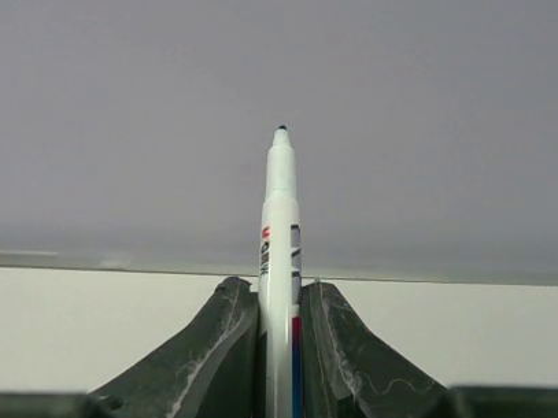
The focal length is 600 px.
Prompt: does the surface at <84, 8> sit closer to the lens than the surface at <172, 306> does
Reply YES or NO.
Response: YES

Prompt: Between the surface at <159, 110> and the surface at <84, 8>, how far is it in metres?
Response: 0.138 meters

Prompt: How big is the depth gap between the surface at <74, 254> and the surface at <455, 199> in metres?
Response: 0.192 meters

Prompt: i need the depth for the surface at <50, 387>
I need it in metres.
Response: 0.674 meters

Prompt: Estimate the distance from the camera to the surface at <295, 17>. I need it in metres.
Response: 0.619 meters

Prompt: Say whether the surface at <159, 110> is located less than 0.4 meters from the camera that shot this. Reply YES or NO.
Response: NO

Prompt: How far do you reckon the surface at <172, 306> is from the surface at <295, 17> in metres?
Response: 0.387 meters

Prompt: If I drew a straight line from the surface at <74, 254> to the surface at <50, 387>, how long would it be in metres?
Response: 0.263 meters

